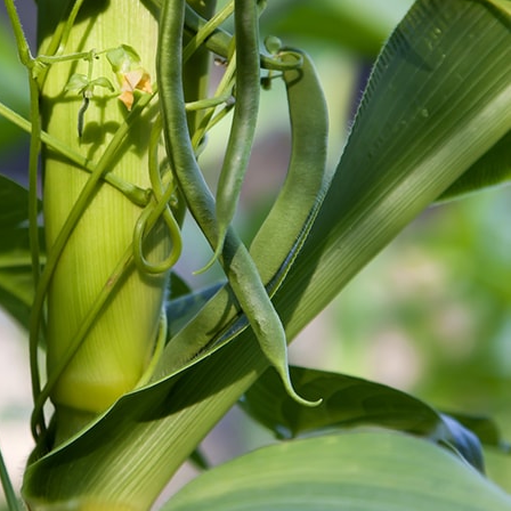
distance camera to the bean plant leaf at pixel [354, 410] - 0.427 metres
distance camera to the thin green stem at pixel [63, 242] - 0.366 metres
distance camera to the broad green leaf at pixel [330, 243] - 0.371 metres
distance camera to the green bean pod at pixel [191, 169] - 0.335 metres
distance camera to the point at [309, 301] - 0.374 metres
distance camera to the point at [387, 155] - 0.373 metres
